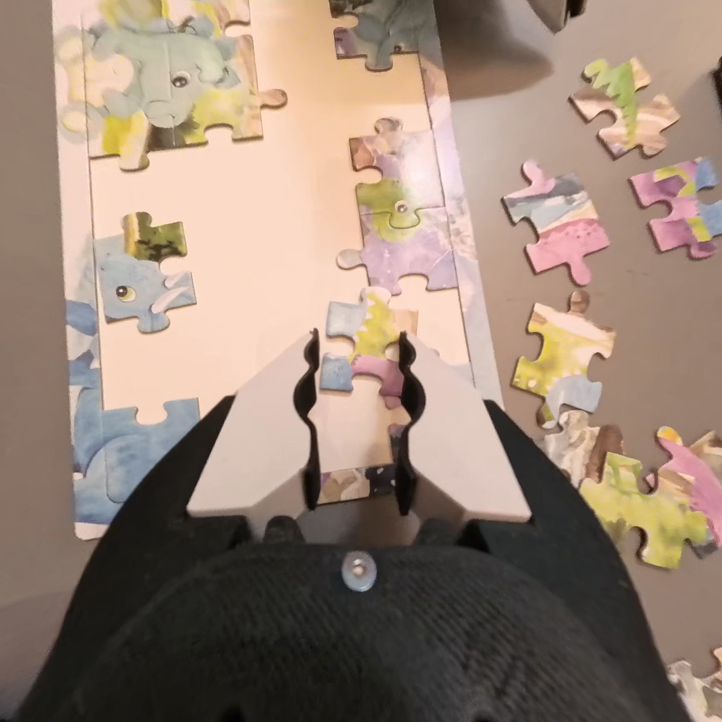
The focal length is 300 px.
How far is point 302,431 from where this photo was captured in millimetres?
81

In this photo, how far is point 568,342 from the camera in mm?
160

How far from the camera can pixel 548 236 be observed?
0.166 metres

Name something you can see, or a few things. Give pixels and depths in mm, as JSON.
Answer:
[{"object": "puzzle tray", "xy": [254, 234], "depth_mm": 162}]

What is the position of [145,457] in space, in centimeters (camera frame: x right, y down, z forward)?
(-10.6, 4.8, 14.9)

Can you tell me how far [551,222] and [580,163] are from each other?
41 mm

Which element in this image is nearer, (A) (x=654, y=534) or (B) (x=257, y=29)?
(A) (x=654, y=534)

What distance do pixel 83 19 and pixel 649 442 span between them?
0.387 meters

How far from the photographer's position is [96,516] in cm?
14.6

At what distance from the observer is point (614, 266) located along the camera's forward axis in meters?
0.167

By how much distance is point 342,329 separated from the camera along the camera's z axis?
6.22 inches

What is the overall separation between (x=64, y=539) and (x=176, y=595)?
157 millimetres

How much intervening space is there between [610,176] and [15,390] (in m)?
0.336

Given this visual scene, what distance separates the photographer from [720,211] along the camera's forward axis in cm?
16.9

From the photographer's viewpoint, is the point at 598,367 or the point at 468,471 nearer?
the point at 468,471

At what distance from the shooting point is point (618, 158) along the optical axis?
173 millimetres

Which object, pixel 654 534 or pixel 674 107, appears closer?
pixel 654 534

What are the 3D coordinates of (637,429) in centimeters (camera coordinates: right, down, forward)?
(14.4, 3.6, 15.8)
